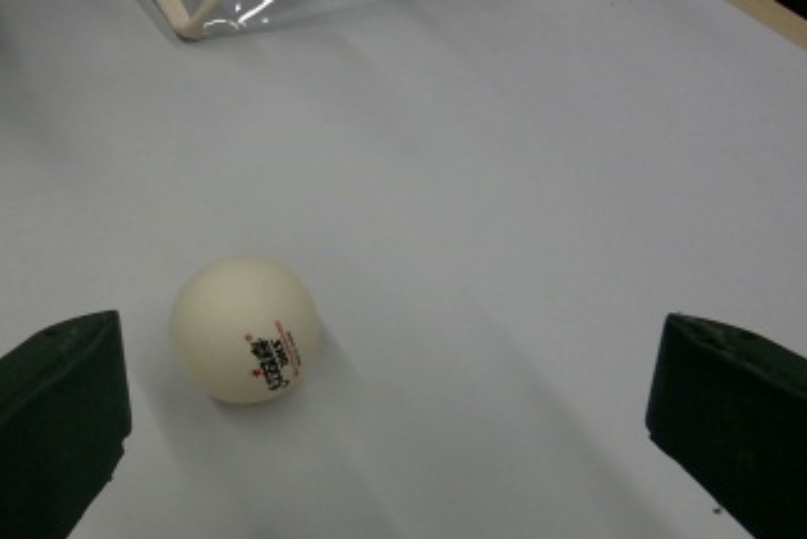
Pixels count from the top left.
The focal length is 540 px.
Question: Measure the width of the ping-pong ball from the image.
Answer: 3.6 centimetres

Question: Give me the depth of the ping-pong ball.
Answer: 13.0 centimetres

